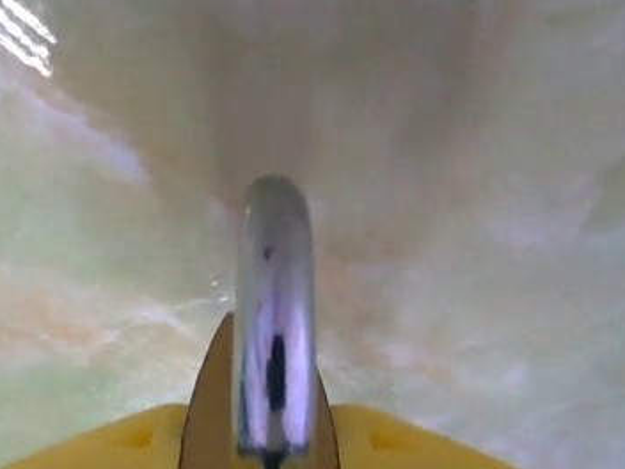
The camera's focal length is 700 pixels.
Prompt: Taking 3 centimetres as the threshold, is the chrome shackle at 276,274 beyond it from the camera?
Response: yes

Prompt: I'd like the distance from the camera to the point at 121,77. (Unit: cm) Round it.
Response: Roughly 8 centimetres.

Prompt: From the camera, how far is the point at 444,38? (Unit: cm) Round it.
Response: I'd say 8 centimetres.

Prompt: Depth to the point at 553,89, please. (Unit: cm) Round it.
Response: Roughly 9 centimetres.

